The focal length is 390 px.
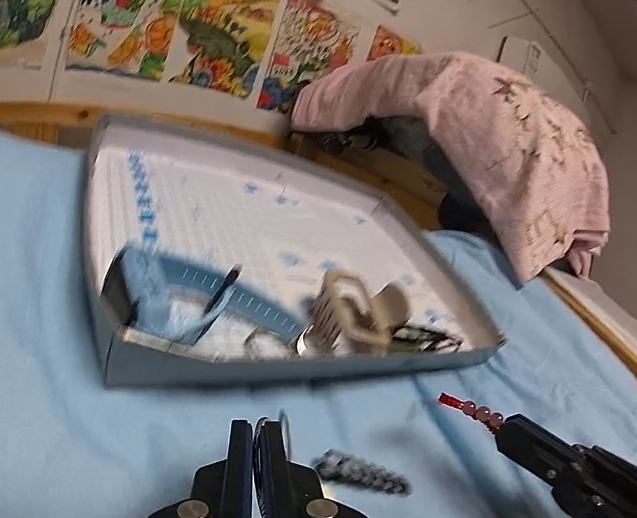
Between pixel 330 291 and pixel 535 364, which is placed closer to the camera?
pixel 330 291

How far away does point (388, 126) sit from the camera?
84.9 cm

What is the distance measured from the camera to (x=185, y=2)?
0.836 meters

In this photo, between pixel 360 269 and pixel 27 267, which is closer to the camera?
pixel 27 267

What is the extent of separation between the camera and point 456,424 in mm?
246

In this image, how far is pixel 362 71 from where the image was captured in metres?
0.891

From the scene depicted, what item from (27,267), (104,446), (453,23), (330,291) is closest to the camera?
(104,446)

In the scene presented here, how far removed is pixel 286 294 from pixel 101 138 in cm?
20.1

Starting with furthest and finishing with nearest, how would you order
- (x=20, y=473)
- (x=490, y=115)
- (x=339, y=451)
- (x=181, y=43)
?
(x=181, y=43), (x=490, y=115), (x=339, y=451), (x=20, y=473)

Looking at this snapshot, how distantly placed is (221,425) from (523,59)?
1.736 m

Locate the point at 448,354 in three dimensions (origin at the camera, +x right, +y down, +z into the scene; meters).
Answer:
(0.100, 0.067, 0.279)

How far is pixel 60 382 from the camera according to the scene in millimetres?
133

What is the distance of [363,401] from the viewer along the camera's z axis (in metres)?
0.228

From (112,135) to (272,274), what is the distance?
0.192 meters

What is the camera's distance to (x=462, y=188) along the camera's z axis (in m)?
0.643

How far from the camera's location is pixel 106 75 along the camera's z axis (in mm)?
826

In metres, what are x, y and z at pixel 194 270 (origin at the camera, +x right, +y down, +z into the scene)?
(-0.064, 0.005, 0.198)

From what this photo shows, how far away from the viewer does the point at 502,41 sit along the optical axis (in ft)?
4.579

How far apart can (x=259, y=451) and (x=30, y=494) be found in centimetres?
8.4

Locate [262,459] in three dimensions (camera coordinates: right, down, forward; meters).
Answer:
(-0.014, 0.054, 0.095)

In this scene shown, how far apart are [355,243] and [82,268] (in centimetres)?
27.3

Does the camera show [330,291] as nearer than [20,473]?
No

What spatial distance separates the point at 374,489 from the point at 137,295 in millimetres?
148
